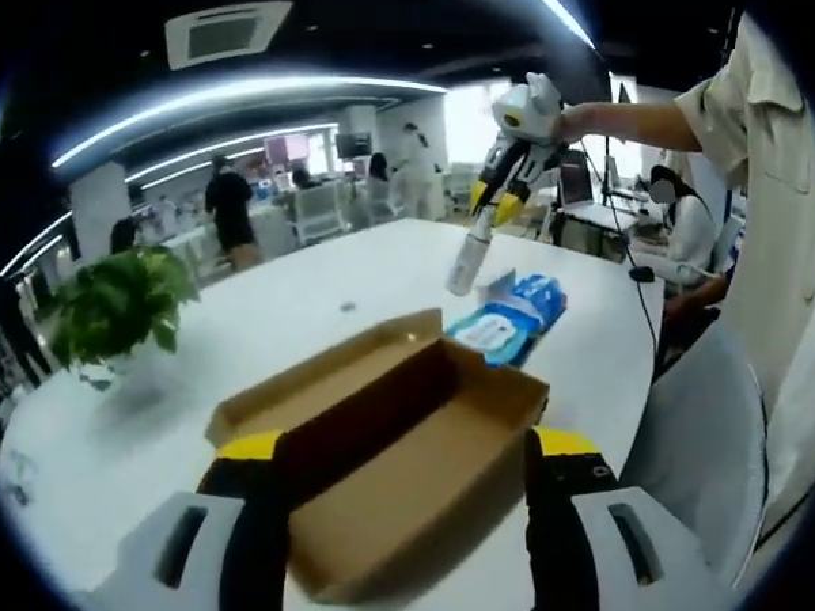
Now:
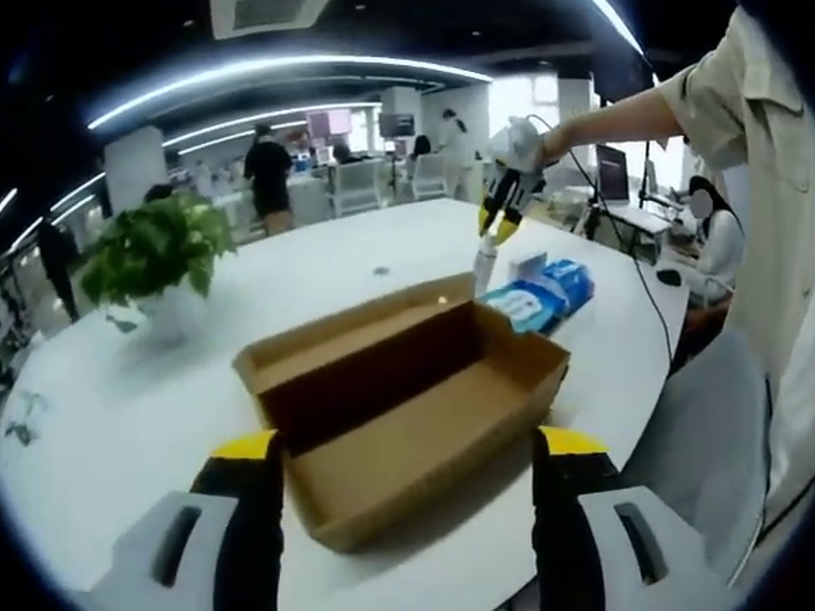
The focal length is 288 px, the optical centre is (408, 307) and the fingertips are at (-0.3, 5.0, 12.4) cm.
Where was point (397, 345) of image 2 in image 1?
[370, 396]
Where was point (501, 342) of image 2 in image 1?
[478, 377]
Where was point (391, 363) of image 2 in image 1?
[367, 413]
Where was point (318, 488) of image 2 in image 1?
[315, 547]
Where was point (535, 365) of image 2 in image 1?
[515, 401]
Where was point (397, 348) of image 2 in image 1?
[371, 398]
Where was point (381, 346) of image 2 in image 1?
[354, 400]
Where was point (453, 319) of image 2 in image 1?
[425, 359]
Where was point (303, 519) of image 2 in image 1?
[301, 585]
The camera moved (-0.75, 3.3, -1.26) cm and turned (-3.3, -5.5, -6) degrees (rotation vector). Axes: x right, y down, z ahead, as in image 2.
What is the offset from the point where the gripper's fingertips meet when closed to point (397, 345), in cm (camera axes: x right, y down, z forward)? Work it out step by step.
Match in image 1: (370, 396)
Lens distortion: too large to triangulate
Depth ≈ 32.4 cm
Right of the camera = (x - centre x) * depth / focal length = (397 - 408) * 32.4 / 288 = -1.2 cm
Down from the camera = (y - centre y) * depth / focal length = (345 - 307) * 32.4 / 288 = 4.3 cm
From the fingertips = (right, down, depth) - fingertips = (-1.2, 4.3, 32.4) - (-0.3, 5.0, 12.4) = (-0.9, -0.7, 20.0) cm
Is that point where the fingertips would close? no
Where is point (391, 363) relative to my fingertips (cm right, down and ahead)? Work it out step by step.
Match in image 1: (367, 413)
Lens distortion: too large to triangulate
Depth ≈ 32.8 cm
Right of the camera = (x - centre x) * depth / focal length = (391 - 408) * 32.8 / 288 = -1.9 cm
Down from the camera = (y - centre y) * depth / focal length = (363 - 307) * 32.8 / 288 = 6.4 cm
From the fingertips = (right, down, depth) - fingertips = (-1.9, 6.4, 32.8) - (-0.3, 5.0, 12.4) = (-1.6, 1.4, 20.4) cm
Is that point where the fingertips would close? no
